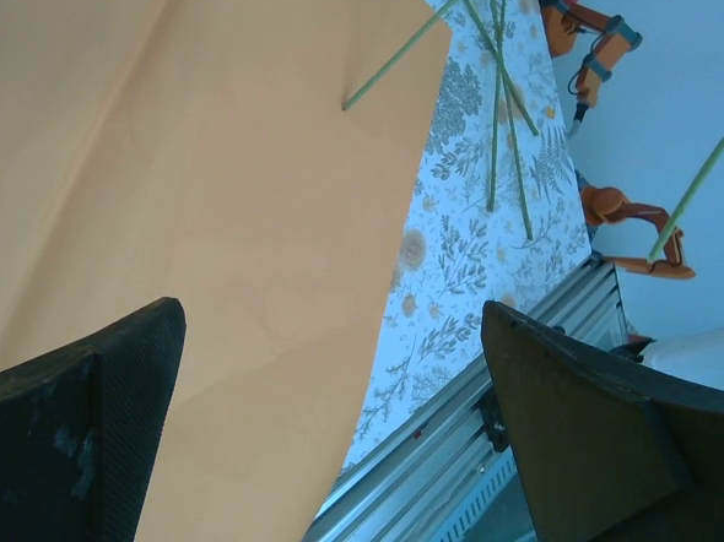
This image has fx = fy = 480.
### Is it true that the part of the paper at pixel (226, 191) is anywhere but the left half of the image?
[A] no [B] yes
A

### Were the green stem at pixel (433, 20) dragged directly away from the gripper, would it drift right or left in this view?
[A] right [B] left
A

